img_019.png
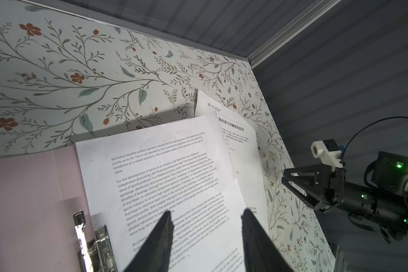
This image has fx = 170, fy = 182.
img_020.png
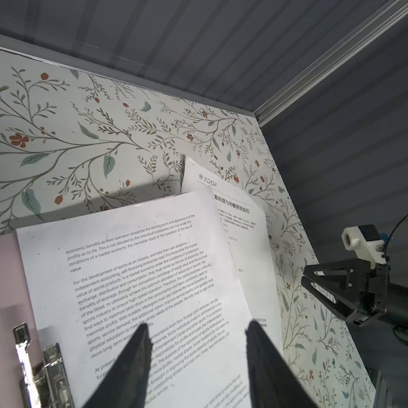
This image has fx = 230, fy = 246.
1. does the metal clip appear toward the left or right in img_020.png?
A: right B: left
B: left
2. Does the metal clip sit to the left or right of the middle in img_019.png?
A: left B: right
A: left
